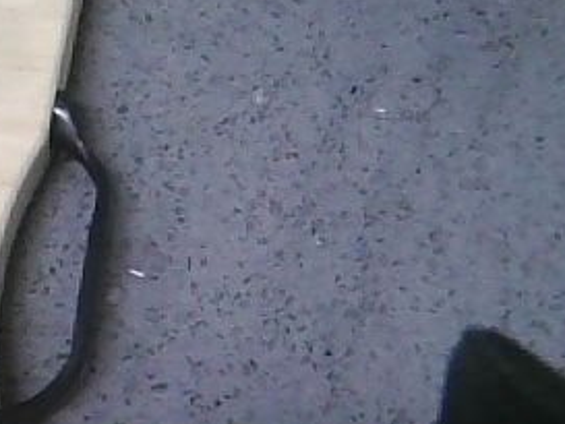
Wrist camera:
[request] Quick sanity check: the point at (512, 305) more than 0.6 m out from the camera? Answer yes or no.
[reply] no
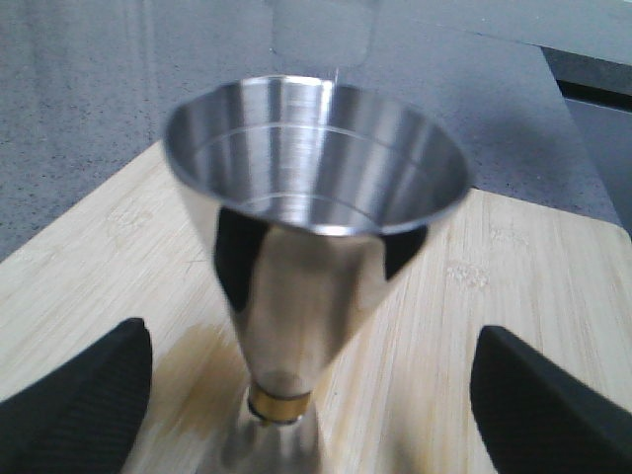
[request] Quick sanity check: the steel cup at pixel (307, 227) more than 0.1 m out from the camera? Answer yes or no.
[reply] no
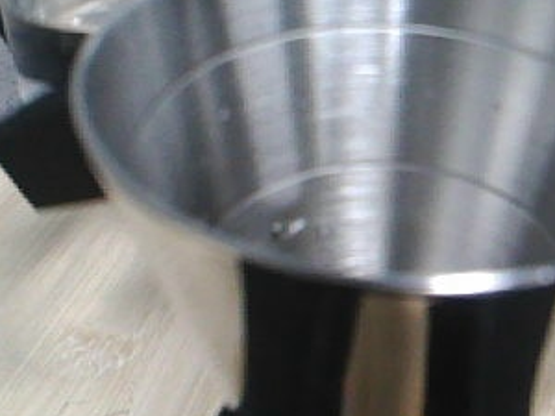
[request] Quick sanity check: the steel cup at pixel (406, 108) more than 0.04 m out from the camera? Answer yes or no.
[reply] yes
